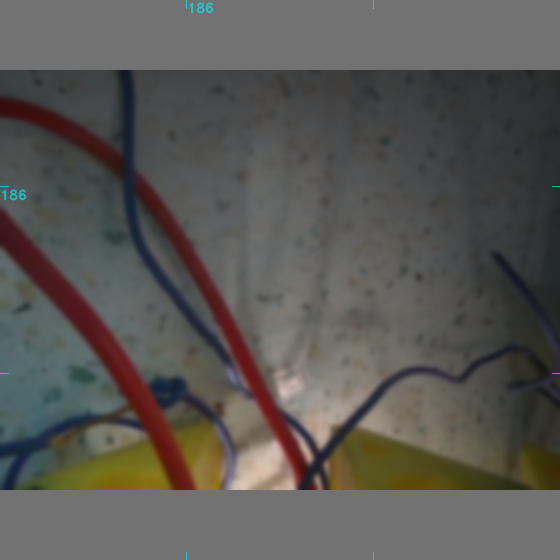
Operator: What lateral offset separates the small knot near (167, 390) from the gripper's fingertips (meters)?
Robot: left 0.021
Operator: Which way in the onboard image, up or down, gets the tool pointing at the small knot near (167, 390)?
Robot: up
